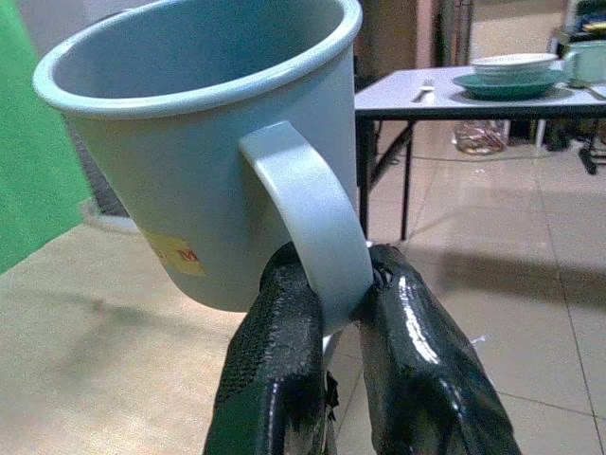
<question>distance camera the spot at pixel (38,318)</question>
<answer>32.6 centimetres</answer>
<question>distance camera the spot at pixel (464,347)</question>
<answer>6.3 centimetres</answer>
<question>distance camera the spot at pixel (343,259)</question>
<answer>7.1 centimetres</answer>
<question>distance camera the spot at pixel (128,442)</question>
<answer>21.0 centimetres</answer>
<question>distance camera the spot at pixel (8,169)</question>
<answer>38.1 centimetres</answer>
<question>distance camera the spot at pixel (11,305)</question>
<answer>34.8 centimetres</answer>
